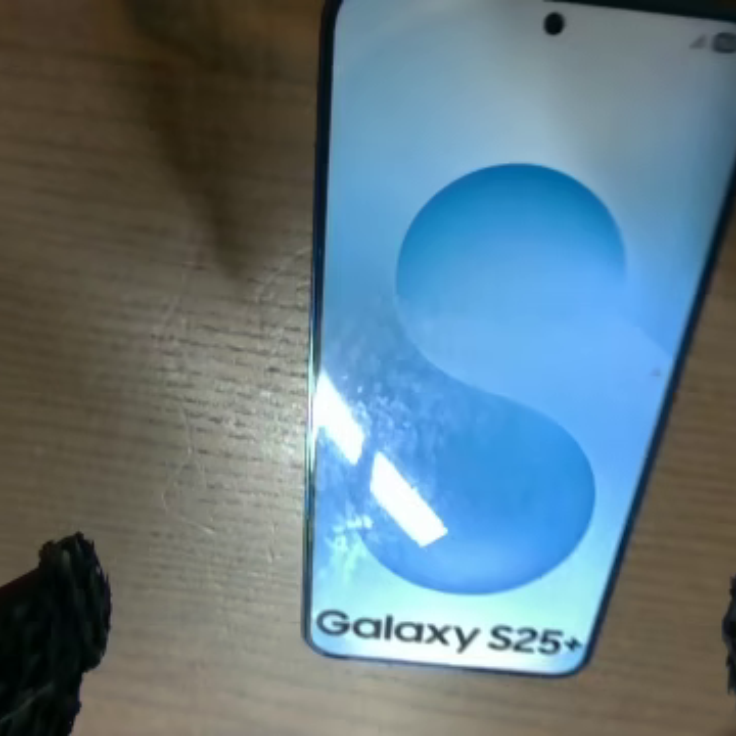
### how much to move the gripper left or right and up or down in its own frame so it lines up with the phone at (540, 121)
0.022 m to the right / 0.060 m up

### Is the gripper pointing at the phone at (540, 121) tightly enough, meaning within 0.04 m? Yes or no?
no

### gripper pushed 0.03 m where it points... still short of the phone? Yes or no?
yes

